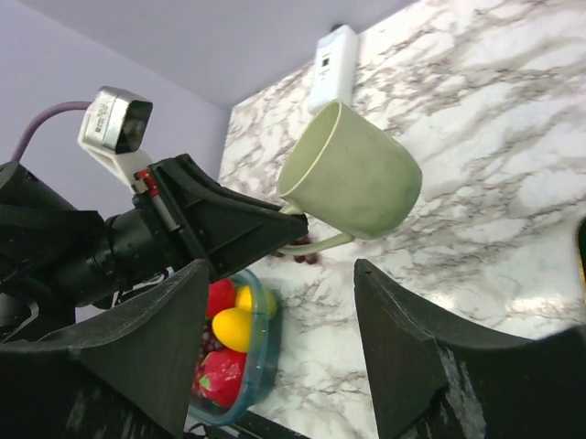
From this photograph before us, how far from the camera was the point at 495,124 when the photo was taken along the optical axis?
446 millimetres

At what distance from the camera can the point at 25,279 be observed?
0.266 metres

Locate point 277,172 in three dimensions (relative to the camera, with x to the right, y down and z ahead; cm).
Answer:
(-3.7, -10.3, 75.6)

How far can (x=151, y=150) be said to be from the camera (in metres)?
0.861

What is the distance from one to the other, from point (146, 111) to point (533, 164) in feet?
1.330

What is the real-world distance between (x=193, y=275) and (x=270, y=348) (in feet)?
1.649

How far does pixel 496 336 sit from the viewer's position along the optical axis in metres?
0.073

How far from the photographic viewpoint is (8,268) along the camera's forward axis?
0.252 meters

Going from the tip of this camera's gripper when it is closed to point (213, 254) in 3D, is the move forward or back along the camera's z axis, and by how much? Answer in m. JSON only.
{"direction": "forward", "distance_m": 0.128}

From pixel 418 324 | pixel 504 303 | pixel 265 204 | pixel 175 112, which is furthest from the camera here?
pixel 175 112

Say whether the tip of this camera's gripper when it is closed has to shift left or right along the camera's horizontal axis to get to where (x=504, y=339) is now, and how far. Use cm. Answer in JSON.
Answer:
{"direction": "right", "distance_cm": 4.7}

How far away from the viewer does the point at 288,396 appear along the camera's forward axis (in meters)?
0.566

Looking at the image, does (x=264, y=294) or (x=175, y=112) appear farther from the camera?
(x=175, y=112)

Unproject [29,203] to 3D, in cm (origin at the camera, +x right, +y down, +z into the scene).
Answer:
(-17.9, -1.2, 23.9)

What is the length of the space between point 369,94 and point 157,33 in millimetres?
485

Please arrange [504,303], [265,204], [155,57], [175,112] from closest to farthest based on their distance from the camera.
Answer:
[265,204] < [504,303] < [155,57] < [175,112]

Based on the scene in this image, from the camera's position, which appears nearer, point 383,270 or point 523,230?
point 523,230

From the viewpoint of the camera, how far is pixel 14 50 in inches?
27.37

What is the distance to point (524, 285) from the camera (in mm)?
377

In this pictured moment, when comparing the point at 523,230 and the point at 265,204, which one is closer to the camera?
the point at 265,204

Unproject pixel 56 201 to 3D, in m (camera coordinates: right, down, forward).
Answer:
(-0.172, -0.014, 0.256)

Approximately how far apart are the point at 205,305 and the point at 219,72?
84.4cm

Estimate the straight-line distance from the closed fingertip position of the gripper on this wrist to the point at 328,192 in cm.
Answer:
11.9

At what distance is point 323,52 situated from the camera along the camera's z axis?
0.675 meters

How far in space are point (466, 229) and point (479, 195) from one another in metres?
0.044

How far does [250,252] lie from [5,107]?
27.14 inches

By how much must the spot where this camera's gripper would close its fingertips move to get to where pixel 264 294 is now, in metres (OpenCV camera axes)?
(-0.043, 0.097, 0.419)
